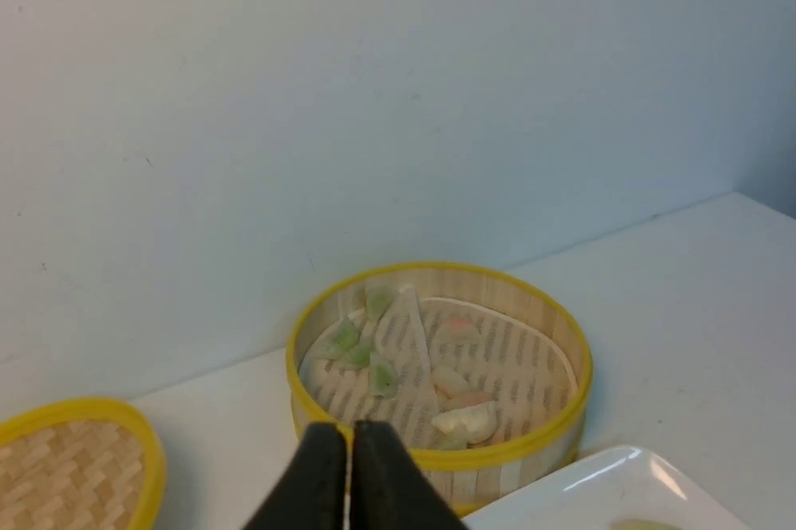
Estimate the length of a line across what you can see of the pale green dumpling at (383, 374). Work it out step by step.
Physical size ≈ 3.8 cm
Edge pixels: (383, 356), (383, 397)
Apparent size = 397 − 356 = 41 px
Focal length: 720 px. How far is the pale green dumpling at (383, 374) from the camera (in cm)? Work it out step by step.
Distance from the camera = focal length × physical size / apparent size = 720 × 3.8 / 41 = 66.7 cm
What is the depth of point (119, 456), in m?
0.55
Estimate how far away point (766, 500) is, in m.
0.56
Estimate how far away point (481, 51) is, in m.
0.65
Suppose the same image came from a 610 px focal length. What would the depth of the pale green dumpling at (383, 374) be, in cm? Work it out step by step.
Distance from the camera = focal length × physical size / apparent size = 610 × 3.8 / 41 = 56.5 cm
